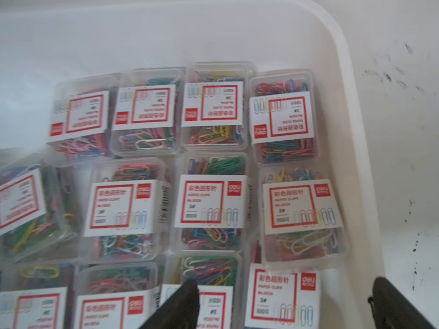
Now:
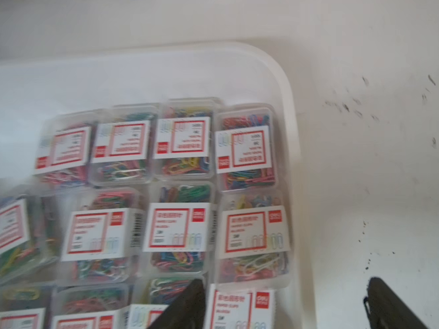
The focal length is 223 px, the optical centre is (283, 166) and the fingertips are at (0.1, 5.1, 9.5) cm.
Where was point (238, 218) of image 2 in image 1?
[282, 191]
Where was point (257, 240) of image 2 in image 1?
[306, 215]
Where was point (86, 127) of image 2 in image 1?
[104, 91]
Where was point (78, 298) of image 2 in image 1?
[102, 277]
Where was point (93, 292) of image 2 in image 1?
[118, 271]
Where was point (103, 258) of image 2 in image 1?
[129, 234]
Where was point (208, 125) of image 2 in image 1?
[241, 91]
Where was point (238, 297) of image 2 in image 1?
[282, 277]
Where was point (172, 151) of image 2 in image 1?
[202, 118]
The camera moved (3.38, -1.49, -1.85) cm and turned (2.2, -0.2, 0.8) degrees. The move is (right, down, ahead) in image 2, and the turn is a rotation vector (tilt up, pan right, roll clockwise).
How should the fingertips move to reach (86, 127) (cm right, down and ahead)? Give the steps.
In image 1: (104, 91)
Lens distortion: small, but non-square pixels can throw off triangulation
Estimated depth: about 20.5 cm
Right of the camera: about -18.2 cm
Down from the camera: about -3.4 cm
From the fingertips = (right, down, depth) - fingertips = (-18.2, -3.4, 20.5) - (0.1, 5.1, 9.5) = (-18.3, -8.5, 11.0) cm
Would the fingertips close on that exact spot? no
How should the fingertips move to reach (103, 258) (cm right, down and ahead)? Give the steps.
In image 1: (129, 234)
Lens distortion: small
With the camera's turn undone = (129, 234) rotated by (-2.2, 0.2, -0.8) degrees = (129, 245)
Shift in x = 129 - 103 = 26 px
Pixels from centre = 129 - 283 = -154 px
Depth = (focal length * move right - pixels from centre * move ahead) / shift = (223 * 3.38 - (-154) * (-1.85)) / 26 = (753.74 - 284.9) / 26 = 468.84 / 26 = 18.0 cm
Right of the camera: about -14.6 cm
Down from the camera: about 7.0 cm
From the fingertips = (right, down, depth) - fingertips = (-14.6, 7.0, 18.0) - (0.1, 5.1, 9.5) = (-14.7, 1.9, 8.5) cm
Would the fingertips close on that exact spot? no
